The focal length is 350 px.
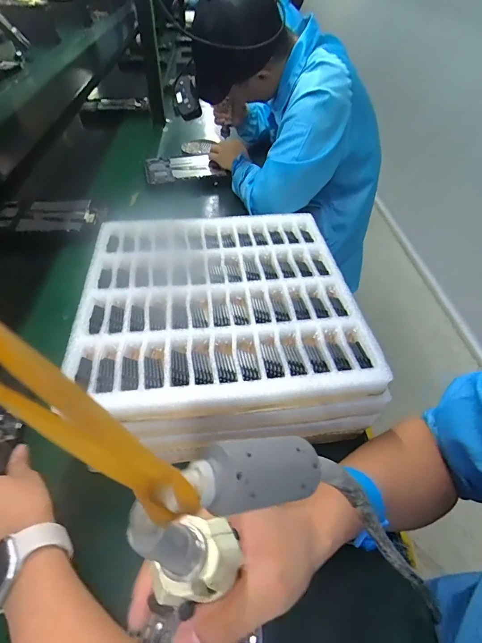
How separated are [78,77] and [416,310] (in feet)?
8.04

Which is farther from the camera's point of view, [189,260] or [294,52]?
[294,52]

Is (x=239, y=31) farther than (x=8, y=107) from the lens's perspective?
No

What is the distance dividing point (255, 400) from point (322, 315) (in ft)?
0.47

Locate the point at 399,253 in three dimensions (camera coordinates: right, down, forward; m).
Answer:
(0.660, -0.282, 1.456)

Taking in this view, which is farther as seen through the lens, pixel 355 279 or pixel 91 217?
pixel 355 279

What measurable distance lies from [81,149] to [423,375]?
5.786ft

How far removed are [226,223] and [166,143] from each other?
33.37 inches

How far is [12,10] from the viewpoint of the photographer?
5.357 ft

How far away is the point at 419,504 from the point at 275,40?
75.5 centimetres

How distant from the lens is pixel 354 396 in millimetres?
374

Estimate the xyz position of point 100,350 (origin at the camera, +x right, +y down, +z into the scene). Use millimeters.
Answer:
(-155, 32, 386)

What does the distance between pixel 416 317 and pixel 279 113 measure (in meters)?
1.12

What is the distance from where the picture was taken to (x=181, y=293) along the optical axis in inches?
17.82

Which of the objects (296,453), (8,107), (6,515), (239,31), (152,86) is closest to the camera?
(296,453)

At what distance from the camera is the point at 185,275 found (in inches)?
18.66

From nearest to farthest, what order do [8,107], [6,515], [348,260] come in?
1. [6,515]
2. [348,260]
3. [8,107]

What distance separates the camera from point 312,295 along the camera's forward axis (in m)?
0.45

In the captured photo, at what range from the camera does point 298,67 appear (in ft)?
2.29

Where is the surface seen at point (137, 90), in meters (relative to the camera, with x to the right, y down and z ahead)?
(-0.494, -1.096, 1.663)

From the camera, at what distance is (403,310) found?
157.4 cm

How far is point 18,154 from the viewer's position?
1852mm

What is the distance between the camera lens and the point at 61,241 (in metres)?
0.71
